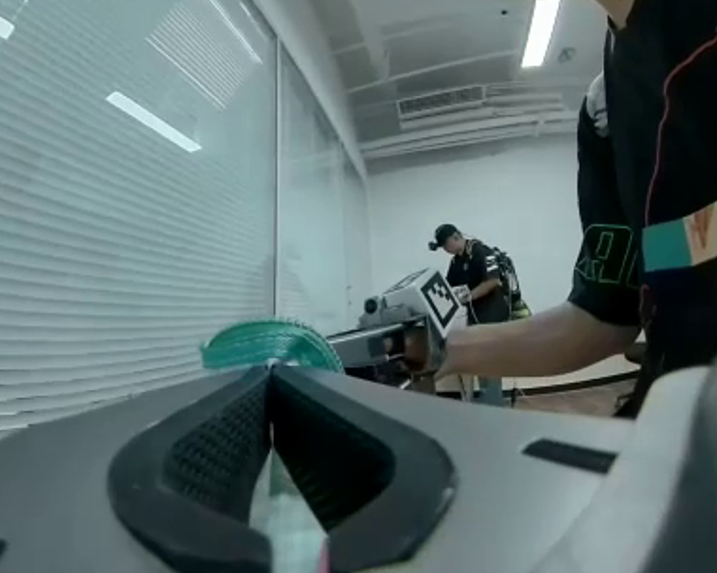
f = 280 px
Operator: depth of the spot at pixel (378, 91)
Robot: 275.0 cm
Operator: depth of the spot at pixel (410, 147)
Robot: 300.5 cm
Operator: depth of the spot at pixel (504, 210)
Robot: 303.1 cm
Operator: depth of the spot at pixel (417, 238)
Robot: 313.7 cm
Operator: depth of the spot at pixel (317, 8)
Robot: 168.1 cm
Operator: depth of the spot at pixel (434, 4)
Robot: 176.1 cm
